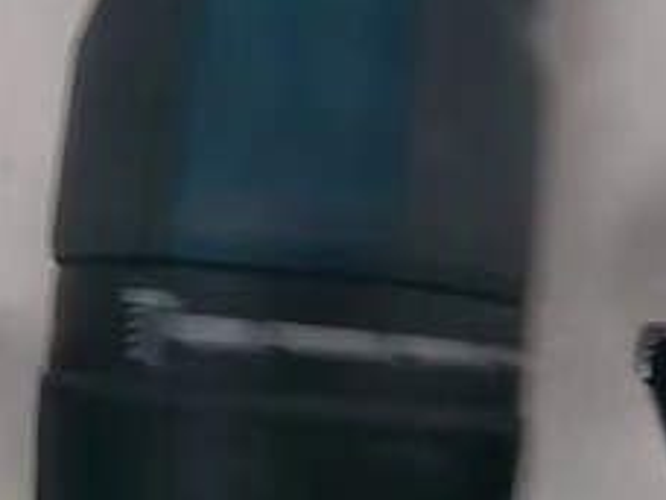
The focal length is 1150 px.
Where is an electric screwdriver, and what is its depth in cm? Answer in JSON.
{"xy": [299, 203], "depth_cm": 8.2}
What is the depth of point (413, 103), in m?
0.084
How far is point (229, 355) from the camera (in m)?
0.083
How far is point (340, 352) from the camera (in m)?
0.082
